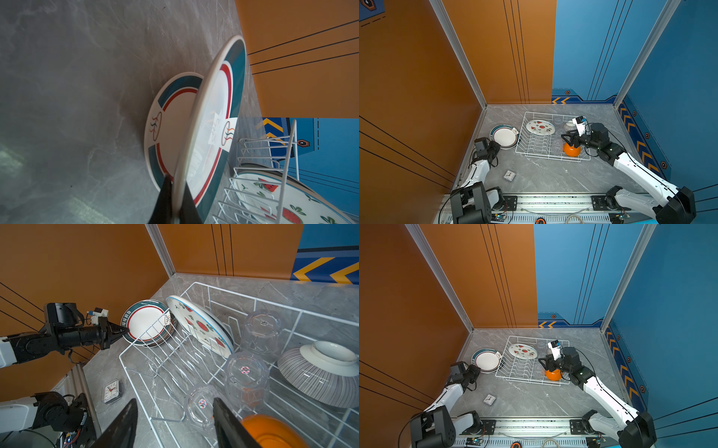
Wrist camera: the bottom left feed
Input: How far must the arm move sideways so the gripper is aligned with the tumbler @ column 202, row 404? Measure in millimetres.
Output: My estimate is 46mm right.
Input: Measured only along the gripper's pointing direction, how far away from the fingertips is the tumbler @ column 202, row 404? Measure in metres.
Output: That'd be 0.073m.
